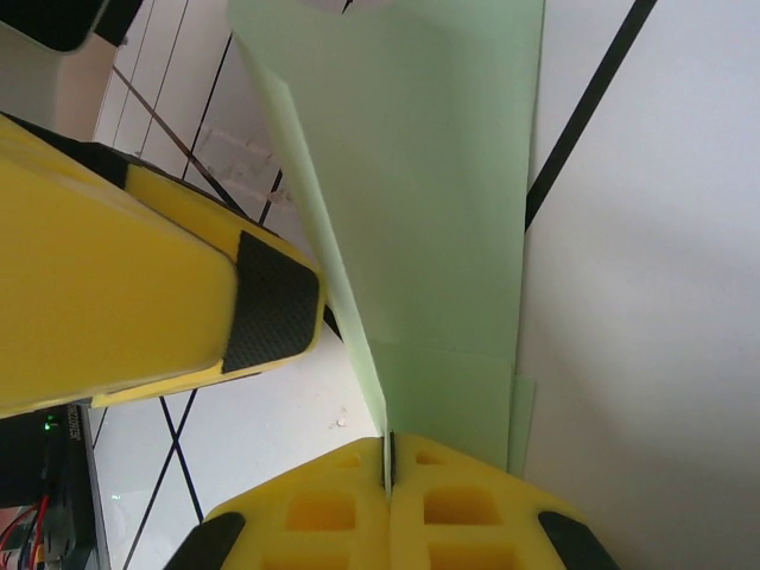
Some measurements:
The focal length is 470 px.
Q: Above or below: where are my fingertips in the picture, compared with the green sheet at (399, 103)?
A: Below.
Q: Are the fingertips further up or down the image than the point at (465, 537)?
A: Up.
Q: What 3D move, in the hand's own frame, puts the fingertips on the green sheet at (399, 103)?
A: Right 3mm; up 62mm; forward 58mm.
